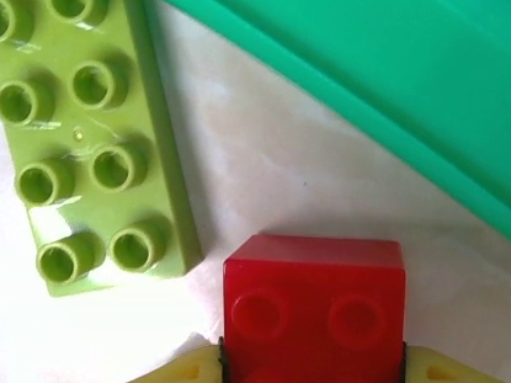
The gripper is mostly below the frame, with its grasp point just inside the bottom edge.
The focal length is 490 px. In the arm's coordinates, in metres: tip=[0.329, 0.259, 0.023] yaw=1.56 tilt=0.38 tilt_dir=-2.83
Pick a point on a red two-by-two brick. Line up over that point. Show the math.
Red two-by-two brick: pixel (314, 312)
Where the gripper would land: (314, 376)
Offset right in the picture ≈ 0.001 m
Offset up in the picture ≈ 0.017 m
Picture right, in the arm's axes = (cos(yaw), sin(yaw)) = (cos(1.56), sin(1.56)) = (0.011, 1.000)
Picture up, in the arm's axes = (-sin(yaw), cos(yaw)) = (-1.000, 0.011)
Move = offset right × picture right + offset up × picture up = 0.001 × (0.011, 1.000) + 0.017 × (-1.000, 0.011) = (-0.017, 0.001) m
New position = tip + move = (0.329, 0.259) + (-0.017, 0.001) = (0.312, 0.260) m
Length of the move = √((-0.017)² + 0.001²) = 0.017 m
Already lined up (within 0.02 m)? 0.017 < 0.02, so yes
